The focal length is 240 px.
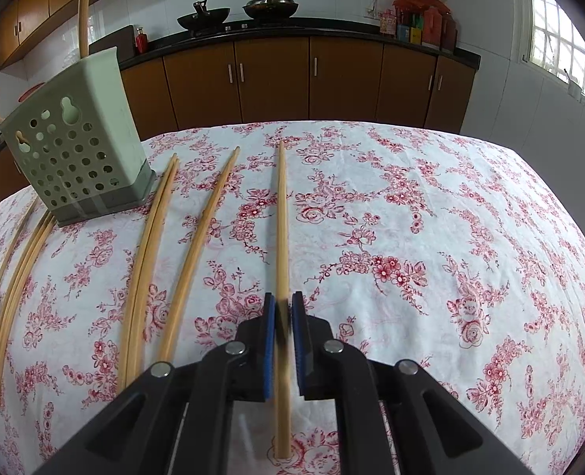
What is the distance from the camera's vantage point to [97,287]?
13.0 cm

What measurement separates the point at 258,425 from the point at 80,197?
236 millimetres

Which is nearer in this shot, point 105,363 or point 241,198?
point 105,363

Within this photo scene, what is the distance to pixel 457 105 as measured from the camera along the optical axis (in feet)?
3.940

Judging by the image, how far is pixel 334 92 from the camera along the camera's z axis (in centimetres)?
115.9

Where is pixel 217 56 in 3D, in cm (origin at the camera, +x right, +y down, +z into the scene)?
(-36.5, -91.7, 91.9)

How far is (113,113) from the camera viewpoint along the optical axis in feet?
0.429

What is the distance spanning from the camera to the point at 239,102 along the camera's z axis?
1.141m

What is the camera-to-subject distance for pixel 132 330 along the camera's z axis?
109 mm

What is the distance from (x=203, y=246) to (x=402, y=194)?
6.72 inches

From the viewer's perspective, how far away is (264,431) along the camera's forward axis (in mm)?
85

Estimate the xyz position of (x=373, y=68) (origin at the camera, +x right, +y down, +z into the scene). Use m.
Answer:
(0.456, -0.938, 1.048)

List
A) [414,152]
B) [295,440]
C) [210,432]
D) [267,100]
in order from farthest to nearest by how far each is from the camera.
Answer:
[267,100]
[414,152]
[295,440]
[210,432]

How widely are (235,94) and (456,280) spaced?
51.77 inches

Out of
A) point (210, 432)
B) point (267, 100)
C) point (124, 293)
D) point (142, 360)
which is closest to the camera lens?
point (210, 432)

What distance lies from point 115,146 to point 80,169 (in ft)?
0.146

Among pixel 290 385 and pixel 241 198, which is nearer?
pixel 290 385

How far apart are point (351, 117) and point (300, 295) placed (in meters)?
1.429

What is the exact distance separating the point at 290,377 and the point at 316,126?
0.281m

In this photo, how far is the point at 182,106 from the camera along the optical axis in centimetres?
109.1

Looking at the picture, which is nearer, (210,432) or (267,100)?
(210,432)

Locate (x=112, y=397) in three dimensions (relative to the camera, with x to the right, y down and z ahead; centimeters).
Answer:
(-10.0, 9.0, 8.4)

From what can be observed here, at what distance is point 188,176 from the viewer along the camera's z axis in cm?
21.5
